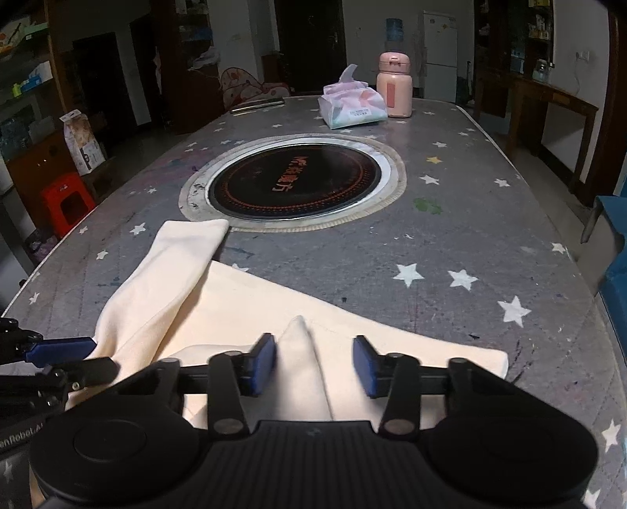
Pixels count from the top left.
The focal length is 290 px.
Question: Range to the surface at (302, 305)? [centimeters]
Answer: About 20.3 centimeters from the camera.

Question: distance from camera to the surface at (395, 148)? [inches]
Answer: Roughly 16.7 inches.

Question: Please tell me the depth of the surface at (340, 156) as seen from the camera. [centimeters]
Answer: Looks like 41.4 centimeters.

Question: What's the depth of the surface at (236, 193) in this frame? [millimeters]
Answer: The camera is 360 millimeters from the surface at (236, 193).

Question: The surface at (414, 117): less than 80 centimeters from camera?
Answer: yes

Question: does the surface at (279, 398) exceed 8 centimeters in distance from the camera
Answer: yes

